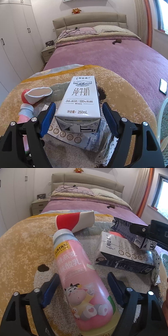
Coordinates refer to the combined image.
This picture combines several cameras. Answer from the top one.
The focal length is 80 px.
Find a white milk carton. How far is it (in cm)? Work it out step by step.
Pixel: (80, 101)
Edges: (59, 105), (99, 104)
Apparent size = √((99 − 59)² + (105 − 104)²) = 40 px
Physical size ≈ 5.2 cm
Depth = focal length × physical size ÷ apparent size = 80 × 5.2 ÷ 40 = 10.4 cm
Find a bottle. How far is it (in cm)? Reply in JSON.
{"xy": [26, 112], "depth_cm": 15.1}
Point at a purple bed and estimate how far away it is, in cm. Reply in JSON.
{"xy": [118, 58], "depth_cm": 67.8}
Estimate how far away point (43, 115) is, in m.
0.080
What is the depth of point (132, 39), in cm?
114.5
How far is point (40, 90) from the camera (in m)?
0.175
